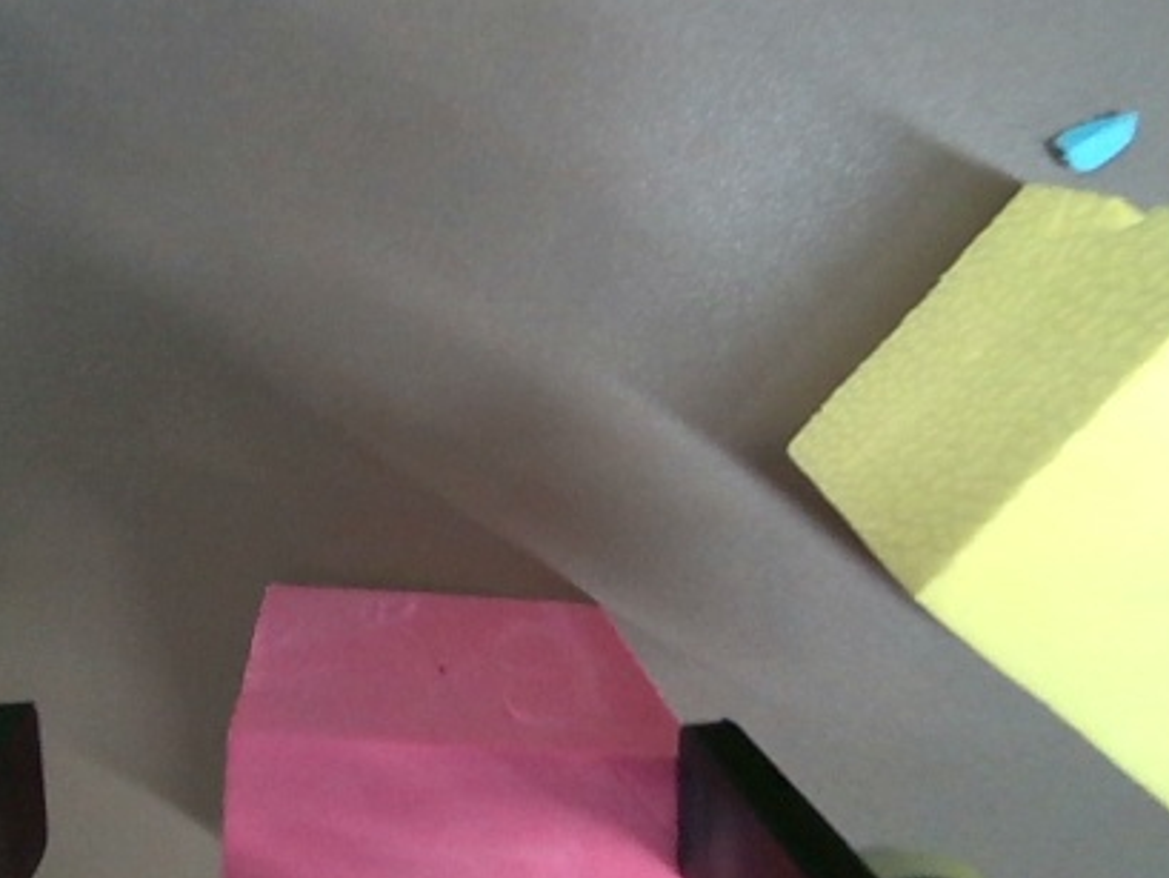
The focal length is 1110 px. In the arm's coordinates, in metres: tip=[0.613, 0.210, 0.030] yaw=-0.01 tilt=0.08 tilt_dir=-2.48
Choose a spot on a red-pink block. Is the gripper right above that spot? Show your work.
Red-pink block: at (450, 779)
Where the gripper would land: (367, 713)
Error right in the picture ≈ 0.014 m
Error up in the picture ≈ 0.005 m (measured in the arm's xy plane; from this camera angle, the point appears below the landing spot)
Picture right, in the arm's axes = (cos(yaw), sin(yaw)) = (cos(-0.01), sin(-0.01)) = (1.000, -0.010)
Picture up, in the arm's axes = (-sin(yaw), cos(yaw)) = (0.010, 1.000)
Move = error right × picture right + error up × picture up = 0.014 × (1.000, -0.010) + 0.005 × (0.010, 1.000) = (0.014, 0.005) m
New position = tip + move = (0.613, 0.210) + (0.014, 0.005) = (0.627, 0.215) m
Length of the move = √(0.014² + 0.005²) = 0.015 m
Lined up (within 0.02 m)? 0.015 < 0.02, so yes
